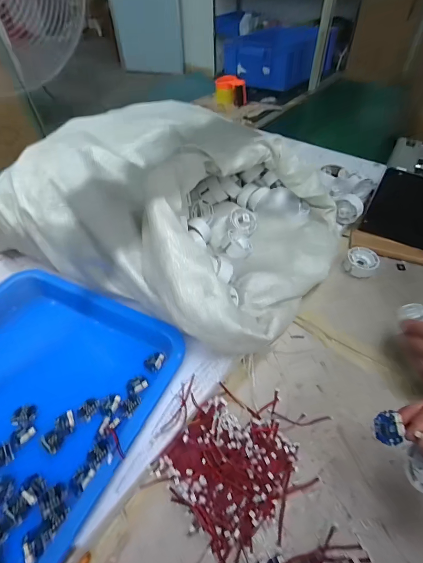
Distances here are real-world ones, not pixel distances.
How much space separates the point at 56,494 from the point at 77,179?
39.7 centimetres

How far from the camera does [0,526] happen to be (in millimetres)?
310

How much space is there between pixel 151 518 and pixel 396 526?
0.26 meters

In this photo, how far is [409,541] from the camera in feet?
1.04

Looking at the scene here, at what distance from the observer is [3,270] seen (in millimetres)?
577

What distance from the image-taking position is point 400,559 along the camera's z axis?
307 mm

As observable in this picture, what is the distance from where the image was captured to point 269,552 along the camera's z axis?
31.8 centimetres

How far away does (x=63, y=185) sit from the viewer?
0.45m

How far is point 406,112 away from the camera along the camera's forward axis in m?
0.89

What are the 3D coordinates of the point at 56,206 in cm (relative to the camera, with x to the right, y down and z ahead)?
(-22.6, -11.0, 44.9)

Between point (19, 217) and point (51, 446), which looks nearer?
point (51, 446)

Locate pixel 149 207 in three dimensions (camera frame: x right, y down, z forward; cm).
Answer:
(-7.7, -9.1, 37.8)

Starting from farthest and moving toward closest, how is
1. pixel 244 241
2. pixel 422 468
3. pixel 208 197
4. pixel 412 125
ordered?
pixel 412 125 > pixel 208 197 > pixel 244 241 > pixel 422 468

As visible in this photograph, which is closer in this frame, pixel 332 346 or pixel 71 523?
pixel 71 523

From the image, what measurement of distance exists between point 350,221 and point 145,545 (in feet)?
1.98

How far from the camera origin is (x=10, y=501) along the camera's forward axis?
323mm

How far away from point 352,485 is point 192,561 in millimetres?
193

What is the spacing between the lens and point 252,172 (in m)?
0.61

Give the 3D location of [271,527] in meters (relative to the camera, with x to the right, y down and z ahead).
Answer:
(0.064, 0.263, 0.328)

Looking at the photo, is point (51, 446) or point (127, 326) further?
point (127, 326)

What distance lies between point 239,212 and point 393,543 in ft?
1.64

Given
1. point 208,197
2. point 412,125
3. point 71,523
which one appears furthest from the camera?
point 412,125

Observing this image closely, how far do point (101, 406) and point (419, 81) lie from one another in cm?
110.9
